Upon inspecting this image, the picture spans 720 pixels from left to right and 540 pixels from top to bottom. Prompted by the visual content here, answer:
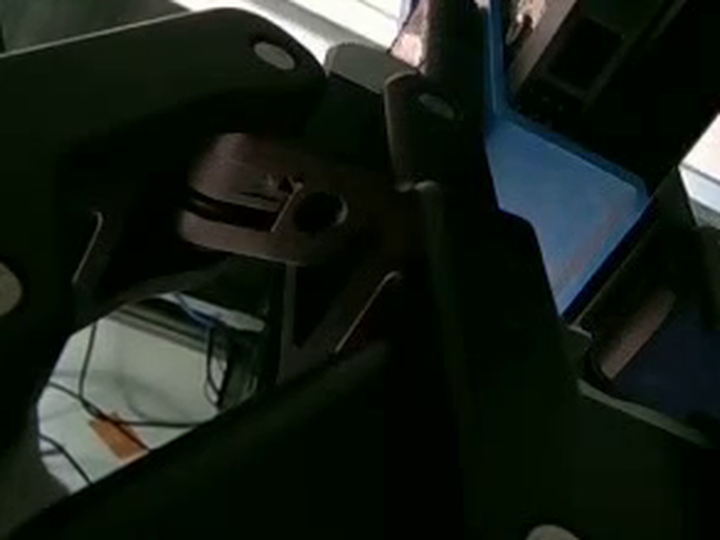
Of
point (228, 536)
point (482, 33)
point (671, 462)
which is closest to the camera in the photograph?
point (228, 536)

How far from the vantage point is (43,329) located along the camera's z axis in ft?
0.244

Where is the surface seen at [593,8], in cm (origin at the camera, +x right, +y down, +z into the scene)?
(3.0, -3.4, 12.3)

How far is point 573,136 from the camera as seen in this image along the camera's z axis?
0.133 m

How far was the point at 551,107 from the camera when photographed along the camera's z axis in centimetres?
13.2

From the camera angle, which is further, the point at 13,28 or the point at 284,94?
the point at 13,28

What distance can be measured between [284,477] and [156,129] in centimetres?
3.9

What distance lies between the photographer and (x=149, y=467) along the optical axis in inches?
2.83

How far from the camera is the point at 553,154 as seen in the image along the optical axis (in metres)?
0.130

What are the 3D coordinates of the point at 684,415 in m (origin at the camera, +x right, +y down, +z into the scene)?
(0.036, 0.016, 0.107)

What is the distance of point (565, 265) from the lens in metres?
0.140

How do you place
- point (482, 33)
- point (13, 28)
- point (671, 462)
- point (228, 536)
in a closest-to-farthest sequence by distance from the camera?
point (228, 536), point (671, 462), point (482, 33), point (13, 28)

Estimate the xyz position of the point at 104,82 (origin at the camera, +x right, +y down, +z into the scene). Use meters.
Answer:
(-0.025, -0.019, 0.098)

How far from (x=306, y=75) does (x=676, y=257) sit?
0.055 meters

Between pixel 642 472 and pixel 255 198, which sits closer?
pixel 642 472

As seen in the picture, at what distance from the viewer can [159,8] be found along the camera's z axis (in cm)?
126.0

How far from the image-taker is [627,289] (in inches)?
5.29

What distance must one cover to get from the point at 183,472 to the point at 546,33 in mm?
83

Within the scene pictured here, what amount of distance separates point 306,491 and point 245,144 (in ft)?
0.147

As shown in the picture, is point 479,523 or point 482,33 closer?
point 479,523

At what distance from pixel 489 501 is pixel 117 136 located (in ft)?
0.159

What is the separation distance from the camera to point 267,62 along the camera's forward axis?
0.360 feet

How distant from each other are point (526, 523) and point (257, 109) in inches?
2.16
